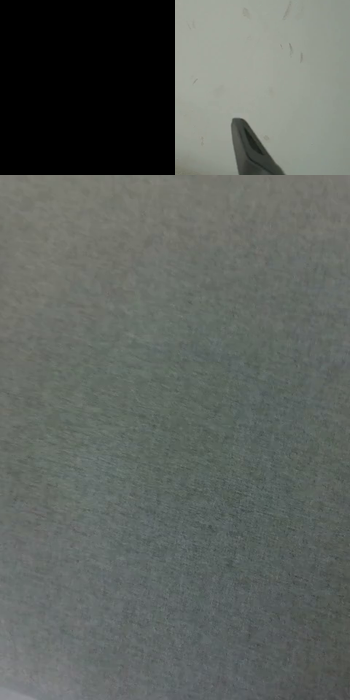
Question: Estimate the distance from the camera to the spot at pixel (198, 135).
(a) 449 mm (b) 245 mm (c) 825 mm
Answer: (a) 449 mm

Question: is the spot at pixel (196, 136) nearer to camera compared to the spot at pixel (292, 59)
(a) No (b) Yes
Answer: (a) No

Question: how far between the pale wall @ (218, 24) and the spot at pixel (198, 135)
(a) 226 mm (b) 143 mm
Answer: (a) 226 mm

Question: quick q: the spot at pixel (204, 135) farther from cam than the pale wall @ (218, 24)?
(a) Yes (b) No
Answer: (a) Yes

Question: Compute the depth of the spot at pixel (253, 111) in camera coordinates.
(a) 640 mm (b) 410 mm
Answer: (b) 410 mm

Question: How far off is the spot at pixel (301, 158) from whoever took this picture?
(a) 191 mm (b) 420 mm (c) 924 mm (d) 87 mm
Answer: (b) 420 mm

